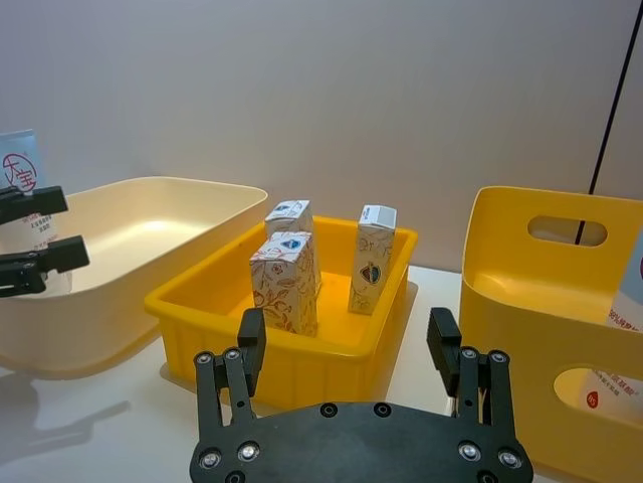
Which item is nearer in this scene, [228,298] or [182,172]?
[228,298]

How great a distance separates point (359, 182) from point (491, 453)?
43.6cm

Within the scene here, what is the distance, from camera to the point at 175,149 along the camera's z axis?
1.999 ft

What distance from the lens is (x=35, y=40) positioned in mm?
624

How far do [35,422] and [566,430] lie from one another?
1.160 ft

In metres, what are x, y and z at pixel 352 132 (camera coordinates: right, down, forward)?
(0.037, -0.138, 0.501)

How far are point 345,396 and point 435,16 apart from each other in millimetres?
397

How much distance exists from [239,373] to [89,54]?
65.6 centimetres

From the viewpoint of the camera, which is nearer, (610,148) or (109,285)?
(109,285)

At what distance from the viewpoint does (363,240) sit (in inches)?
14.87

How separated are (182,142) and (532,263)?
20.30 inches

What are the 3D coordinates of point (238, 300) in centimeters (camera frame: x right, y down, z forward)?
(-9.0, 6.2, 41.9)

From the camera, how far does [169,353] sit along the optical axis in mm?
315

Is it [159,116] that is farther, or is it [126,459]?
[159,116]

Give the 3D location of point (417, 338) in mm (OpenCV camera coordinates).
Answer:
(92, 94, 384)

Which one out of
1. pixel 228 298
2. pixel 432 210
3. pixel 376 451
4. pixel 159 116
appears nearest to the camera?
pixel 376 451

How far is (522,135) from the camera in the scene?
0.44m

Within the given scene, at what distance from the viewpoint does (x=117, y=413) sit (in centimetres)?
28.9

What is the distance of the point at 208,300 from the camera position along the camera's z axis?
36.7cm

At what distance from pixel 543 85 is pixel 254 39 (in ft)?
1.13

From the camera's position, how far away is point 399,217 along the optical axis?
0.52 metres

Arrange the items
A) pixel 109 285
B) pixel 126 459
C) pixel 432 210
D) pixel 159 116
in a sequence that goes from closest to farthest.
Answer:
pixel 126 459
pixel 109 285
pixel 432 210
pixel 159 116

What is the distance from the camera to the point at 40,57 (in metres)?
0.63
